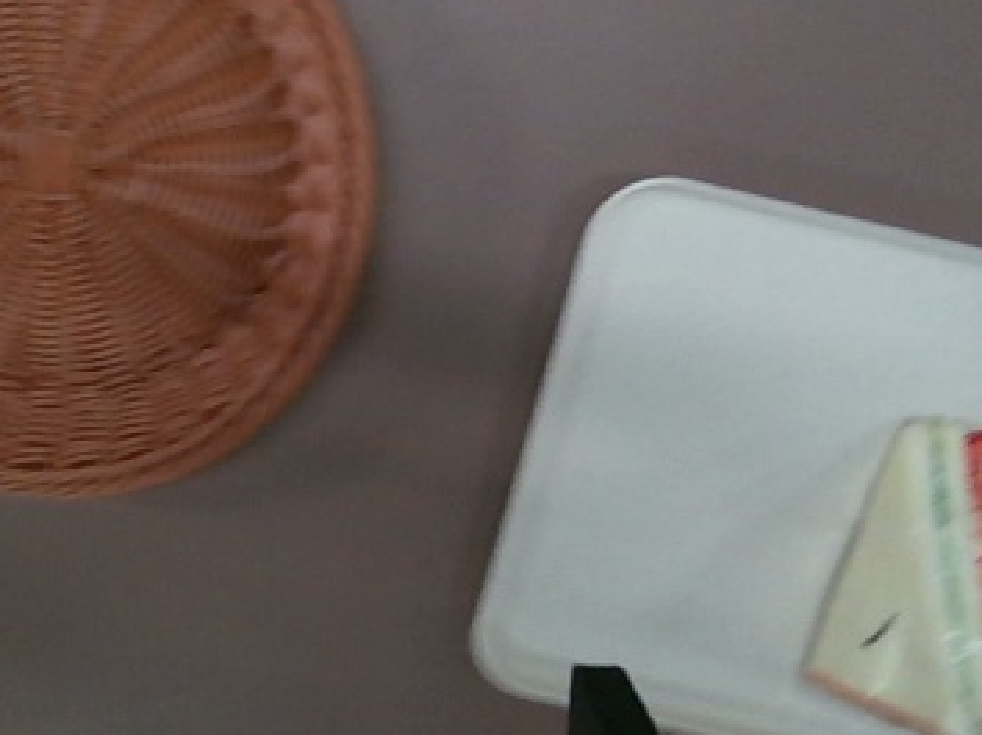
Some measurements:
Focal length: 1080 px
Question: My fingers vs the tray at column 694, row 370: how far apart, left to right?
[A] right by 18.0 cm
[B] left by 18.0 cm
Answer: A

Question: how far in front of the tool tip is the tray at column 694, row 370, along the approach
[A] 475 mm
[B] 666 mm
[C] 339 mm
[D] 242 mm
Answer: C

